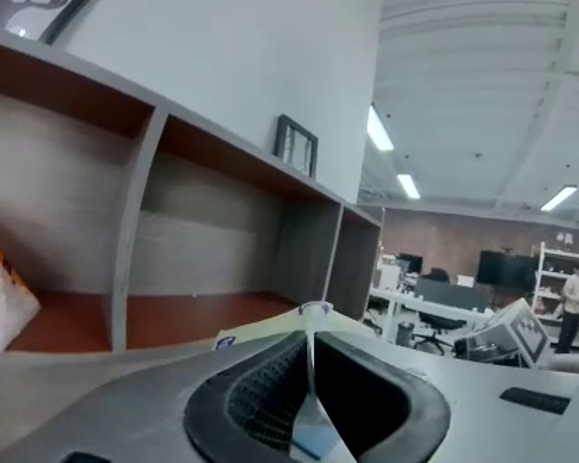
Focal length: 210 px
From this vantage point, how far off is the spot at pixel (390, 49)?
approx. 1.35 meters

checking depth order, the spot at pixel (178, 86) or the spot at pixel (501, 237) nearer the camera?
the spot at pixel (178, 86)

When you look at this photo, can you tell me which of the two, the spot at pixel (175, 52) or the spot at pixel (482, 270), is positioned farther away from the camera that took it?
the spot at pixel (482, 270)

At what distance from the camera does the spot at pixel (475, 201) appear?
approx. 3.74 meters

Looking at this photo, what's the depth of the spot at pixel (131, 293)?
approx. 0.25 meters

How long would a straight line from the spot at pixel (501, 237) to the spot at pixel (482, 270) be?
approx. 0.92 meters

